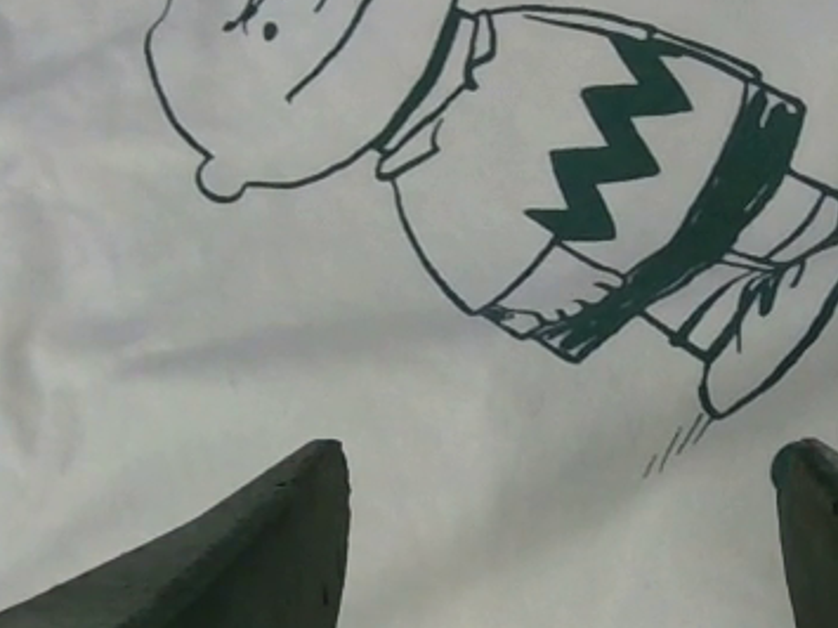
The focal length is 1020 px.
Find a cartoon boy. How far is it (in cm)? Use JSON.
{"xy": [574, 140], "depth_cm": 23.7}
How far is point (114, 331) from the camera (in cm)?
27.7
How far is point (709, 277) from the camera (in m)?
0.212
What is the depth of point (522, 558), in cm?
23.0
